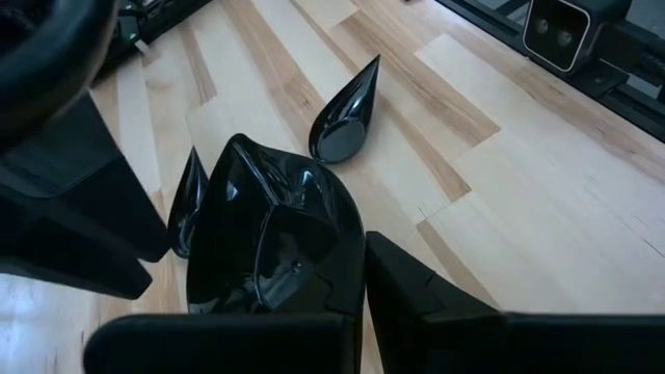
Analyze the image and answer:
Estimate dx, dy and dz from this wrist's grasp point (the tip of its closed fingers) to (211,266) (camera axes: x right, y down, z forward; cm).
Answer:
(-6.2, 1.3, 3.1)

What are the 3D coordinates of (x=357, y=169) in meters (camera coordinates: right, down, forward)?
(0.018, -0.015, 0.254)

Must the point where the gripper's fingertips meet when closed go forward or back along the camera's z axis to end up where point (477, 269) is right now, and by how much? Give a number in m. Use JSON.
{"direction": "forward", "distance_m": 0.082}

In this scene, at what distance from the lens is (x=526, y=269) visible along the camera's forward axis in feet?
0.60

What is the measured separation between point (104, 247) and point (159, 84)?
0.36 metres

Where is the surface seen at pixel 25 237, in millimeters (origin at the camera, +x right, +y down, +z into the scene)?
(-117, 18, 126)

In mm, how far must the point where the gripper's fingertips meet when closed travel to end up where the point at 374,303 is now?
23

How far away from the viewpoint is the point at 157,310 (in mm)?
259

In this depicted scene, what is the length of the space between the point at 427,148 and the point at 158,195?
0.832 feet

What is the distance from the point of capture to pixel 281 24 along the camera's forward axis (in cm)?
39.7

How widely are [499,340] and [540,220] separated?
7.30 inches

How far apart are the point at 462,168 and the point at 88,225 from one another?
0.20 metres

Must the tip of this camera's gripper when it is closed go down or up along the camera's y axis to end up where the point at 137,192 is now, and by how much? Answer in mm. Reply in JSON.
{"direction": "up", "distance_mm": 18}

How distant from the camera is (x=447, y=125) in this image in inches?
9.66

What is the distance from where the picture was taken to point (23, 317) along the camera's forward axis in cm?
30.8

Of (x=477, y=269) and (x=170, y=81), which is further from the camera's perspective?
(x=170, y=81)

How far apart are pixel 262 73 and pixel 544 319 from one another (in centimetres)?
36.9

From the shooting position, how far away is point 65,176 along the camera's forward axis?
102 mm

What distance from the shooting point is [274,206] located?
0.13 meters

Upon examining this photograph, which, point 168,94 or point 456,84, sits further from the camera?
point 168,94

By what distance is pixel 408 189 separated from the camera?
0.23 m

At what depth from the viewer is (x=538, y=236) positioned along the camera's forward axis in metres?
0.19

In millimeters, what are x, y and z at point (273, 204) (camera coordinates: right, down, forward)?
(-24, 5, 133)

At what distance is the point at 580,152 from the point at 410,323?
0.20 metres

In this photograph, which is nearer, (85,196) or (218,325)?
(218,325)

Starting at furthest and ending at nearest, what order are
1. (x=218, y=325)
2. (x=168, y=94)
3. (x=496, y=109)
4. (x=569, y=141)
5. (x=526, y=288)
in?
(x=168, y=94), (x=496, y=109), (x=569, y=141), (x=526, y=288), (x=218, y=325)

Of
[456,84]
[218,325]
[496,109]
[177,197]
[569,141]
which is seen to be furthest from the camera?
[177,197]
